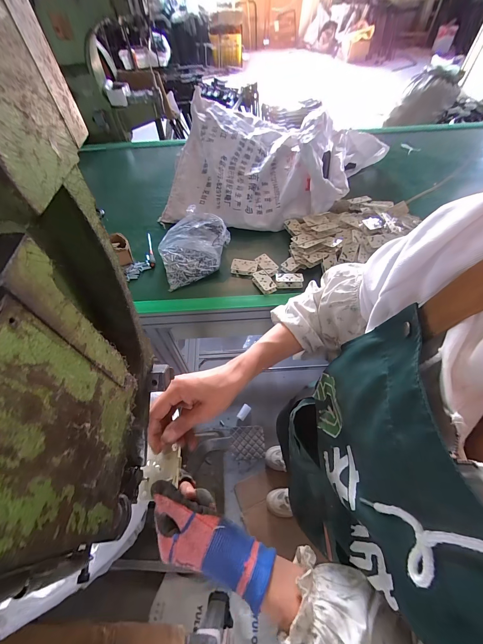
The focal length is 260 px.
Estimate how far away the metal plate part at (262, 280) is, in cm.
75.6
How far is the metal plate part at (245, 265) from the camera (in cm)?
78.6
